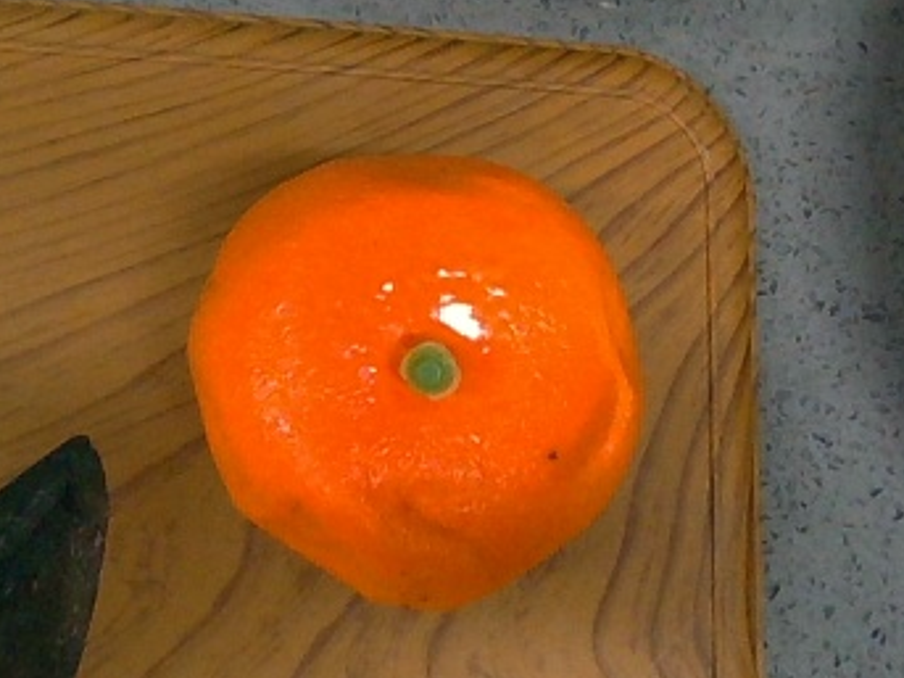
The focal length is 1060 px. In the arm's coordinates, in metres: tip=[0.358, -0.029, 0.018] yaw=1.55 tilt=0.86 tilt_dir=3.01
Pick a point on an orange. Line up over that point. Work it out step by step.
Orange: pixel (415, 360)
Going straight down, the gripper lands at: (454, 534)
Gap right in the picture ≈ -0.007 m
Gap up in the picture ≈ 0.023 m
Picture right, in the arm's axes = (cos(yaw), sin(yaw)) = (cos(1.55), sin(1.55)) = (0.021, 1.000)
Picture up, in the arm's axes = (-sin(yaw), cos(yaw)) = (-1.000, 0.021)
Move = gap right * picture right + gap up * picture up = -0.007 * (0.021, 1.000) + 0.023 * (-1.000, 0.021) = (-0.023, -0.007) m
New position = tip + move = (0.358, -0.029) + (-0.023, -0.007) = (0.335, -0.036) m
Distance to move = sqrt((-0.023)^2 + (-0.007)^2) = 0.024 m
Lined up to begin with (within 0.02 m)? 0.024 >= 0.02, so no
